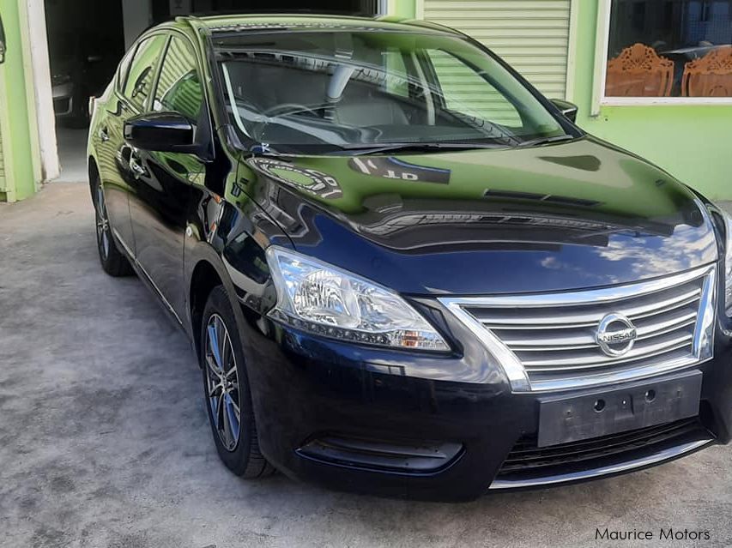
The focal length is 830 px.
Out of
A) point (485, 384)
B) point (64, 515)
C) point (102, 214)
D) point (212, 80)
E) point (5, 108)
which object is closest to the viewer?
point (485, 384)

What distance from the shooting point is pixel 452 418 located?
2168 millimetres

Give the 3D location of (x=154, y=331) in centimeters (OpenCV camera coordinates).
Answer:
(-108, 29, 422)

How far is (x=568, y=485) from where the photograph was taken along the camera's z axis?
93.0 inches

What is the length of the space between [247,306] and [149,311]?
88.3 inches

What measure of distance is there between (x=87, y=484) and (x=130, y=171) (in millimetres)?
1669

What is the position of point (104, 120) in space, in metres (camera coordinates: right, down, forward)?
(-1.50, -0.88, 4.72)

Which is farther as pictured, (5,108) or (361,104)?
(5,108)

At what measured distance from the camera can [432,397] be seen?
85.0 inches

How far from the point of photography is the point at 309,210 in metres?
2.48

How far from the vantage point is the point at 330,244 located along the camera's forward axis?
2.33 meters

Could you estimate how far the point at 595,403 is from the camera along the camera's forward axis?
7.30 ft

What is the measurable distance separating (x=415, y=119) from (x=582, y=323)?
1.59 metres

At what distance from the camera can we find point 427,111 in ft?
12.0

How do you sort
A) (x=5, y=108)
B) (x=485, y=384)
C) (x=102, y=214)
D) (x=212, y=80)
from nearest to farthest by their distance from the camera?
(x=485, y=384) < (x=212, y=80) < (x=102, y=214) < (x=5, y=108)

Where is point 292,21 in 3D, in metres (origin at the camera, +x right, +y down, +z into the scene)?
(-0.34, -1.16, 3.78)

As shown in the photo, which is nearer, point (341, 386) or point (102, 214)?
point (341, 386)

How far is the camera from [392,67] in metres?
3.80

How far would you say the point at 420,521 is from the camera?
8.49 feet

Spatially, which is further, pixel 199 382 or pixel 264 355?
pixel 199 382

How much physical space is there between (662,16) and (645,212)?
5375 millimetres

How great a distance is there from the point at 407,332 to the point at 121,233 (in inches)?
102

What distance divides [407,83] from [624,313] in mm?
1847
